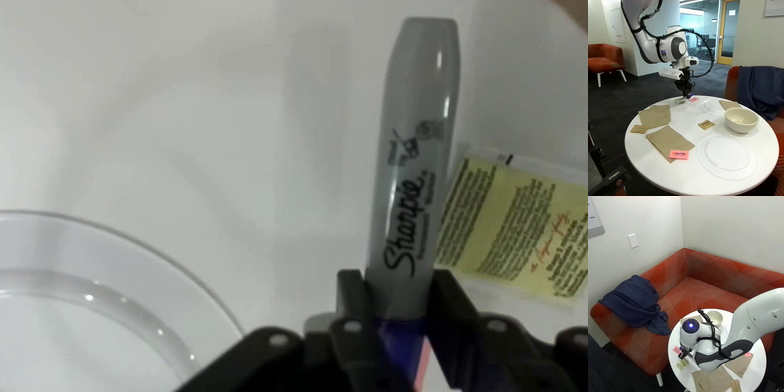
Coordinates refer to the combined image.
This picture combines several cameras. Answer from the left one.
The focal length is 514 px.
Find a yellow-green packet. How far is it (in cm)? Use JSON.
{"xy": [534, 229], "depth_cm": 19.7}
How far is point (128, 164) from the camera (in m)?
0.19
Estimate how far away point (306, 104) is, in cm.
17.8
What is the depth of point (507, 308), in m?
0.22
